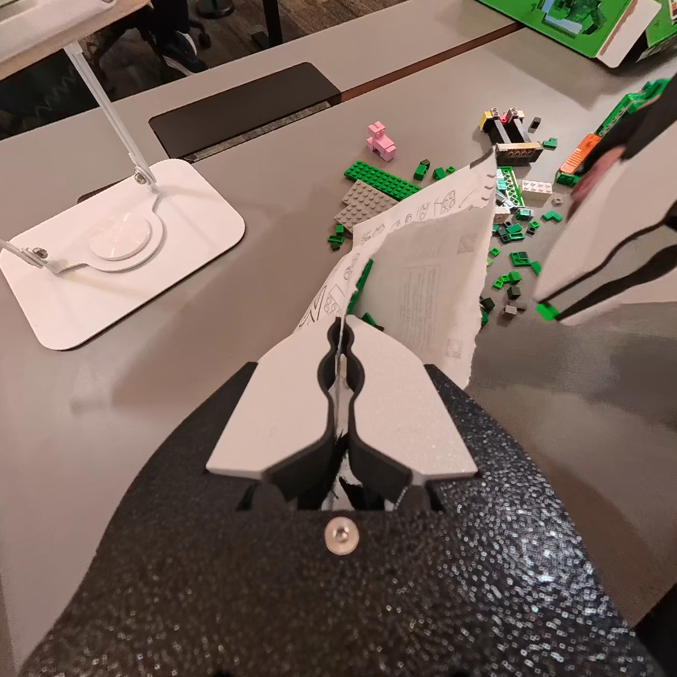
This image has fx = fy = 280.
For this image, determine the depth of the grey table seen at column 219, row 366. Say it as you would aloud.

Twenty-six centimetres.

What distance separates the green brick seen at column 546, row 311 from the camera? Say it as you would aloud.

Thirteen centimetres.

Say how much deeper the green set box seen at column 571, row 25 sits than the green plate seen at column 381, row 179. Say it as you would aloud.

Nine centimetres.

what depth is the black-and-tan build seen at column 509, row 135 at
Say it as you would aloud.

Thirty-seven centimetres.

